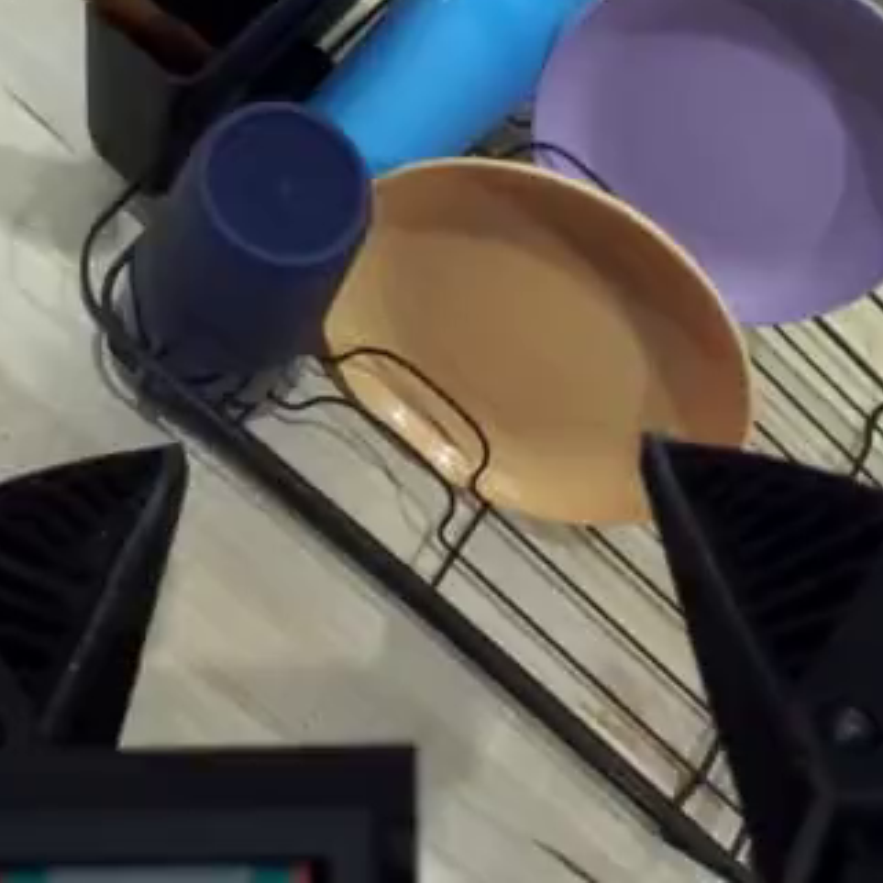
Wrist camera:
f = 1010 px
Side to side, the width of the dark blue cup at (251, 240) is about 5.8 cm.
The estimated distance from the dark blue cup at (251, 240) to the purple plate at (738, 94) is 25.5 cm.
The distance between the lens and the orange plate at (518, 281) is 37.9 cm.
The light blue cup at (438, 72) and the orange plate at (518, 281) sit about 9.8 cm from each other.
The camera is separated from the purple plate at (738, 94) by 43.3 cm.
